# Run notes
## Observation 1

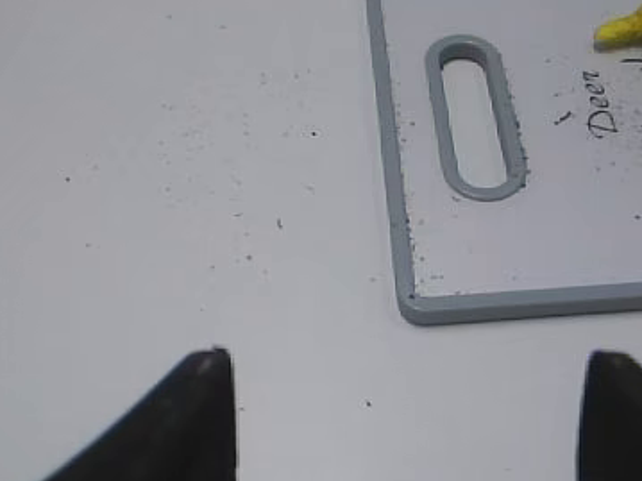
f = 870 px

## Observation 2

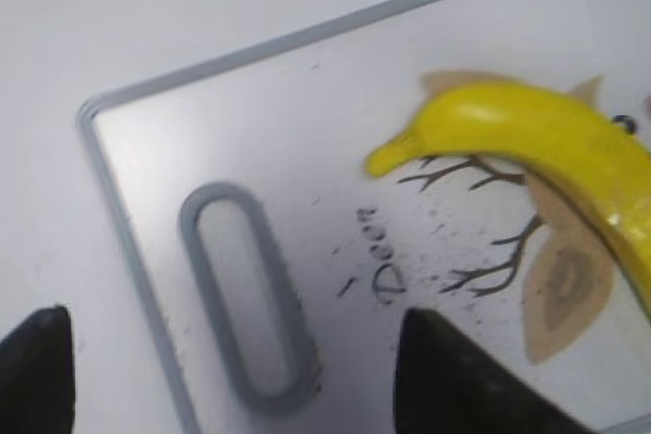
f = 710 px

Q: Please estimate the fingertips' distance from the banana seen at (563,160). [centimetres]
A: Distance is 23.4 centimetres.
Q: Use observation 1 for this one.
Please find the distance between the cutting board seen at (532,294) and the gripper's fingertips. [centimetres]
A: That's about 26.5 centimetres.
